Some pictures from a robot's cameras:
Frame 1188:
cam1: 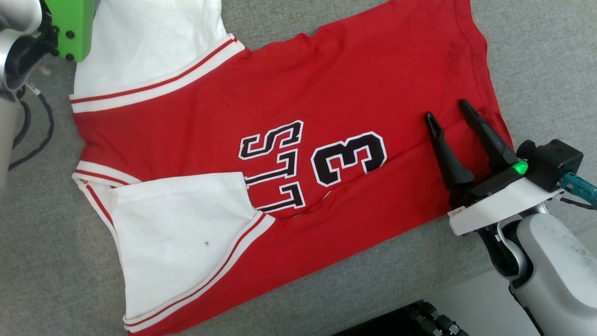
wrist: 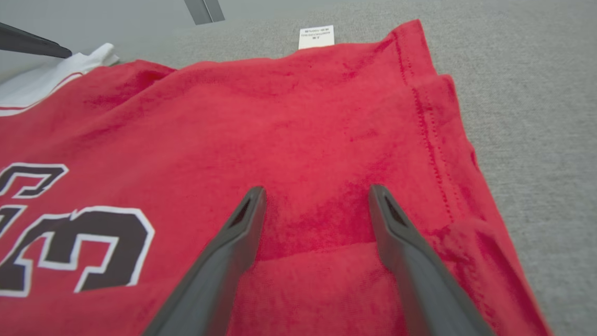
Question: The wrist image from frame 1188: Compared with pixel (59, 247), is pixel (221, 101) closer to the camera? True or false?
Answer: false

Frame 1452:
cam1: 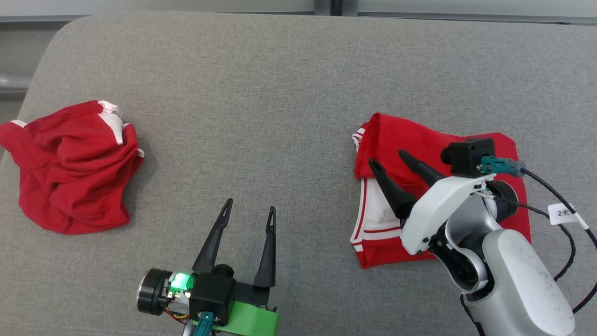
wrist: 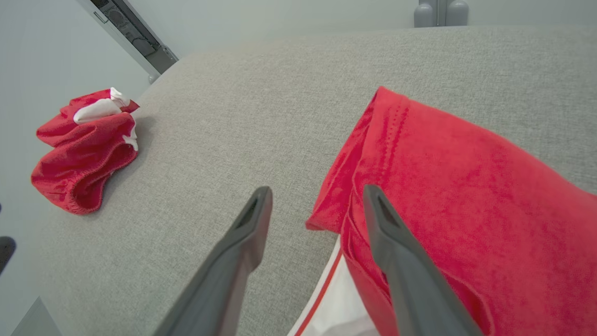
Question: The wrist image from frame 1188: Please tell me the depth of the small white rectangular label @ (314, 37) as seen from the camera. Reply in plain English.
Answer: Somewhere near 19.4 cm.

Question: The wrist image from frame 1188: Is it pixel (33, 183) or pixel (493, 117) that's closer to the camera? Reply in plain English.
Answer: Pixel (493, 117) is closer.

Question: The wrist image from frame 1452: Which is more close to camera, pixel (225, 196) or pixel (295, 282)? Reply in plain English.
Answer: Should be pixel (295, 282).

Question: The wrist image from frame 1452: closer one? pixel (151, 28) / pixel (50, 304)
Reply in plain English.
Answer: Pixel (50, 304) is closer to the camera.

